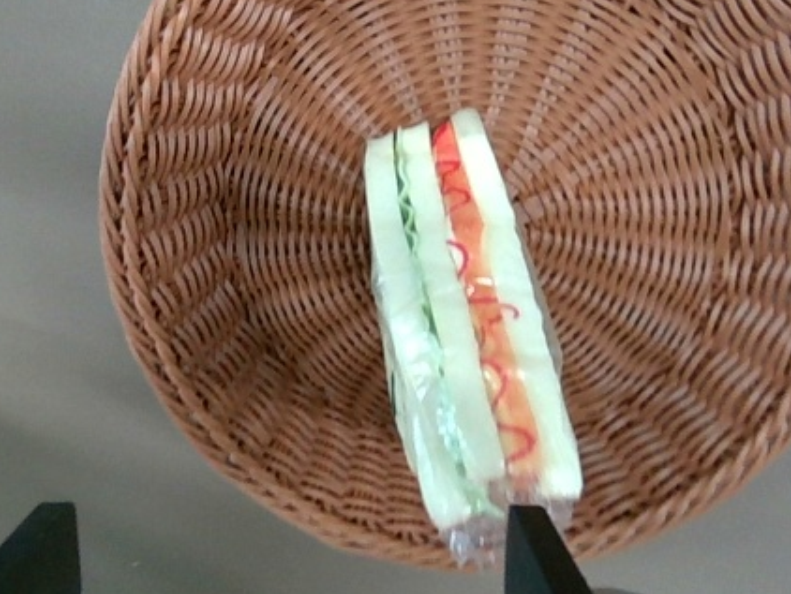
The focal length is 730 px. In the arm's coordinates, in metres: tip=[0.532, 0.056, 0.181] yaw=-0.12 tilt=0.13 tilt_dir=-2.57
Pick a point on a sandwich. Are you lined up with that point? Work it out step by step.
Sandwich: pixel (467, 330)
Where the gripper would land: (358, 311)
Gap right in the image ≈ 0.042 m
Gap up in the image ≈ 0.017 m (measured parallel to the ground, though from here the point appears below the landing spot)
Image right, in the arm's axes = (cos(yaw), sin(yaw)) = (cos(-0.12), sin(-0.12)) = (0.993, -0.120)
Image up, in the arm's axes = (-sin(yaw), cos(yaw)) = (0.120, 0.993)
Move = gap right × image right + gap up × image up = 0.042 × (0.993, -0.120) + 0.017 × (0.120, 0.993) = (0.044, 0.012) m
Target = tip + move = (0.532, 0.056) + (0.044, 0.012) = (0.576, 0.068) m
Distance to move = √(0.044² + 0.012²) = 0.046 m
Lined up (within 0.02 m)? 0.046 ≥ 0.02, so no
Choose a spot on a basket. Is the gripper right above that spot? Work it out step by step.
Basket: pixel (252, 68)
Where the gripper would land: (358, 311)
Gap right in the image ≈ -0.044 m
Gap up in the image ≈ 0.104 m
Image right, in the arm's axes = (cos(yaw), sin(yaw)) = (cos(-0.12), sin(-0.12)) = (0.993, -0.120)
Image up, in the arm's axes = (-sin(yaw), cos(yaw)) = (0.120, 0.993)
Move = gap right × image right + gap up × image up = -0.044 × (0.993, -0.120) + 0.104 × (0.120, 0.993) = (-0.031, 0.109) m
Target = tip + move = (0.532, 0.056) + (-0.031, 0.109) = (0.501, 0.165) m
Distance to move = √((-0.031)² + 0.109²) = 0.113 m
Lined up (within 0.02 m)? 0.113 ≥ 0.02, so no
